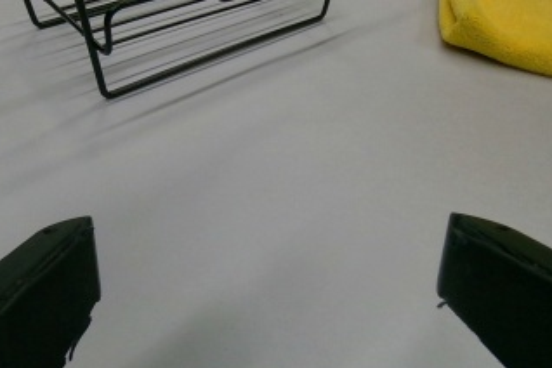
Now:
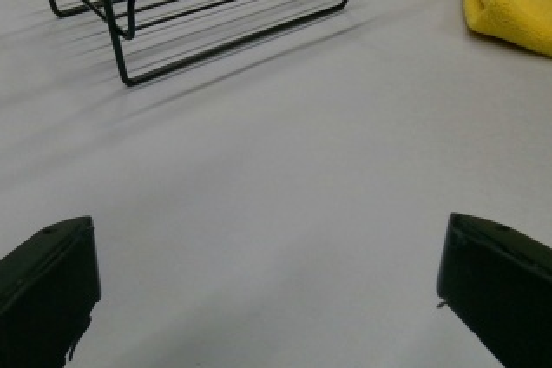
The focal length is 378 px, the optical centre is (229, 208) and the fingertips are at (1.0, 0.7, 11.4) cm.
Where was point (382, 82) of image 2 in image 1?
[359, 93]
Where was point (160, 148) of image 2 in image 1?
[140, 161]
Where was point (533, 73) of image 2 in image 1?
[504, 85]
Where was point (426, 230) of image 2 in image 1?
[414, 232]
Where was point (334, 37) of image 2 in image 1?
[312, 48]
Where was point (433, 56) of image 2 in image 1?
[408, 68]
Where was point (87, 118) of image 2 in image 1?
[68, 131]
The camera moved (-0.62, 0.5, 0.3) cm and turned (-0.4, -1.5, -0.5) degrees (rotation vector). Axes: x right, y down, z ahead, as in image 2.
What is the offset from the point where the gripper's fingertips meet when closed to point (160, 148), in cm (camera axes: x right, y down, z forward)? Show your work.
Same point in image 1: (140, 161)
Lens distortion: small
Corrected for the turn = (140, 161) rotated by (0.4, 1.5, 0.5) degrees = (151, 158)
Parallax in y = 158 - 148 = 10 px
Pixels from centre = 158 - 208 = -50 px
Depth = (focal length · move down - pixels from centre · move ahead) / parallax = (378 · 0.5 - (-50) · 0.3) / 10 = (189 - (-15)) / 10 = 204 / 10 = 20.4 cm
Right of the camera = (x - centre x) · depth / focal length = (160 - 229) · 20.4 / 378 = -3.7 cm
Down from the camera = (y - centre y) · depth / focal length = (148 - 208) · 20.4 / 378 = -3.2 cm
Offset = (right, down, depth) - fingertips = (-3.7, -3.2, 20.4) - (1.0, 0.7, 11.4) = (-4.7, -3.9, 9.0) cm
Between the fingers? no
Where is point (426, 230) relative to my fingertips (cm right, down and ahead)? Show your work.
Same point in image 1: (414, 232)
Lens distortion: small
Corrected for the turn = (414, 232) rotated by (0.4, 1.5, 0.5) degrees = (426, 231)
Parallax in y = 231 - 230 = 1 px, too small to triangulate
Depth by eye ≈ 16.9 cm
Right of the camera = (x - centre x) · depth / focal length = (426 - 229) · 16.9 / 378 = 8.8 cm
Down from the camera = (y - centre y) · depth / focal length = (230 - 208) · 16.9 / 378 = 1.0 cm
Offset = (right, down, depth) - fingertips = (8.8, 1.0, 16.9) - (1.0, 0.7, 11.4) = (7.8, 0.3, 5.5) cm
Between the fingers? no
